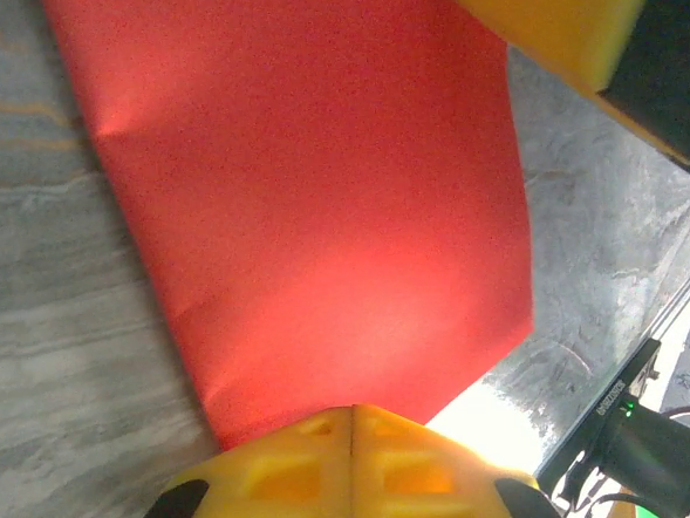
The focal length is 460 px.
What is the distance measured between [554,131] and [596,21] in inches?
3.34

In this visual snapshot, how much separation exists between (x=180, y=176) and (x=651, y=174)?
0.254 m

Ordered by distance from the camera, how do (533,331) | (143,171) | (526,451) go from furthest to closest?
(526,451)
(533,331)
(143,171)

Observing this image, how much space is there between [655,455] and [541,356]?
0.187 m

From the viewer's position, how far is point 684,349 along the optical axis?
581 mm

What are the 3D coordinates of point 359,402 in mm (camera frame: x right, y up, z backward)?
(3, -32, -102)

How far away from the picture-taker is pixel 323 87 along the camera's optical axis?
2.94 inches

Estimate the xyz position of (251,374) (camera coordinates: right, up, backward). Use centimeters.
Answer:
(-1.6, -2.0, -7.9)

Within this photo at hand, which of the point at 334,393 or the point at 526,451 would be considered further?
the point at 526,451

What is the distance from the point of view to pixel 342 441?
0.074 meters

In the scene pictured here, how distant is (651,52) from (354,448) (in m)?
0.074

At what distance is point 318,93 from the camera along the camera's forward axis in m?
0.074

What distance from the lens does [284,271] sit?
76 millimetres

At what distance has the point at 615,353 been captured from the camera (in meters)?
0.324

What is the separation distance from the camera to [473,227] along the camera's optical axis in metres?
0.112

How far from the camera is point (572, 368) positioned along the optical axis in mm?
256

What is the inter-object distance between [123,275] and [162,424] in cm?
3.0

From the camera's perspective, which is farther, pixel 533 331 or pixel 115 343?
pixel 533 331

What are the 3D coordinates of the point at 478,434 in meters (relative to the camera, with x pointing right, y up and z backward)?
(0.055, -0.072, -0.189)

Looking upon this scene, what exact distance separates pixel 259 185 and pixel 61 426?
47 millimetres

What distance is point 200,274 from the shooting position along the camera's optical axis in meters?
0.070

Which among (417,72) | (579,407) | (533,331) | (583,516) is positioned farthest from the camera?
(583,516)

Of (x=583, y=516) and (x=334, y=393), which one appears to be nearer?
(x=334, y=393)
